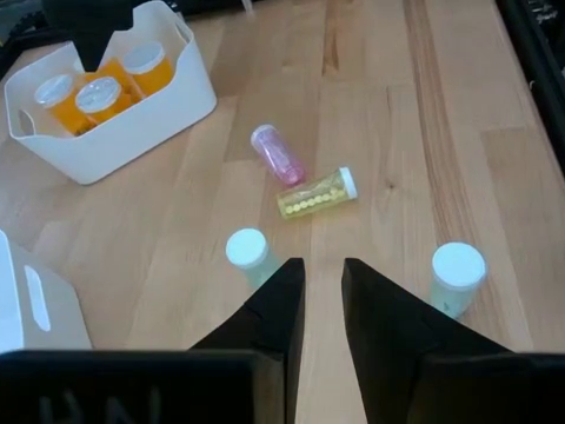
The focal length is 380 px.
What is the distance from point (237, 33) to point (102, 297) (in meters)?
0.379

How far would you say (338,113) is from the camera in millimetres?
379

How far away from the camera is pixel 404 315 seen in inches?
2.85

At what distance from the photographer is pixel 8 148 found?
497mm

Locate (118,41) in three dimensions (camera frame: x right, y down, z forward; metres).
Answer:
(-0.191, -0.198, 0.444)

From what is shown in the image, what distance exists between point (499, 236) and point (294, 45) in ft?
1.080

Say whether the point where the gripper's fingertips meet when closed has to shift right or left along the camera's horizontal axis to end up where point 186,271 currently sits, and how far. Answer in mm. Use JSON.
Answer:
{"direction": "left", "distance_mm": 91}

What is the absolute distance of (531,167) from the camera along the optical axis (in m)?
0.293

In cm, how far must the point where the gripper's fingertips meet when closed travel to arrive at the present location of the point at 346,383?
15.9

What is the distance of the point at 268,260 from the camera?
0.250 meters

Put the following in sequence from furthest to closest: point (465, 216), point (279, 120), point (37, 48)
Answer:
point (37, 48)
point (279, 120)
point (465, 216)

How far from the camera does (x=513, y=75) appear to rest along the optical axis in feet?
1.156

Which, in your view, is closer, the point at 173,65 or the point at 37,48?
the point at 173,65

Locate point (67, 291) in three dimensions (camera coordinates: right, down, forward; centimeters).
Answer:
(-17.8, 6.6, 31.5)

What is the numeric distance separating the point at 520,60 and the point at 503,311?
265mm

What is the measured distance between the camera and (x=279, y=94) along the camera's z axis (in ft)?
1.375

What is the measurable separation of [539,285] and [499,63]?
0.764ft

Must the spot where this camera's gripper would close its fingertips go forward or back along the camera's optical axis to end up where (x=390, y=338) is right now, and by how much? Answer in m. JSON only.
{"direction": "back", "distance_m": 0.043}

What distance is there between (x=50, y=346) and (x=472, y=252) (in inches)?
10.29

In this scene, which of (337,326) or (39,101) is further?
(39,101)

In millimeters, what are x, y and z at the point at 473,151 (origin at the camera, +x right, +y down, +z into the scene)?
(159, -50, 315)

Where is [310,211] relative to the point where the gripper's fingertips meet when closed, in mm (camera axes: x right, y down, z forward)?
(11, -21, 202)

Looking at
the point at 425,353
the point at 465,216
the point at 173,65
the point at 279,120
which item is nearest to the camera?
the point at 425,353

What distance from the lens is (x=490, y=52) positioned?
0.378m

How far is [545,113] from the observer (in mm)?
322

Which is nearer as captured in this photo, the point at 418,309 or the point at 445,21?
the point at 418,309

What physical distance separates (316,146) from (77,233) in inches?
9.79
